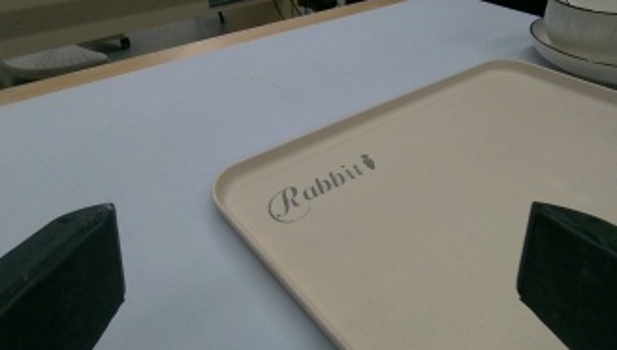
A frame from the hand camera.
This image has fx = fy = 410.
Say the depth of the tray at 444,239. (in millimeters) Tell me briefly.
261 mm or so.

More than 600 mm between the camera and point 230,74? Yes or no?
no

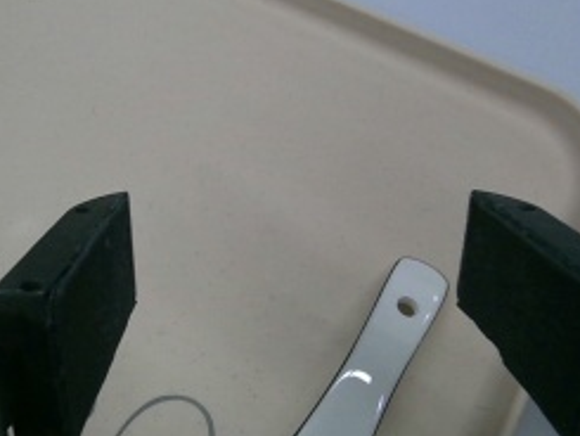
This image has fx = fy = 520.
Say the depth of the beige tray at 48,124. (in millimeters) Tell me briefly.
195 mm or so.

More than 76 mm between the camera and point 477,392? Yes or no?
yes

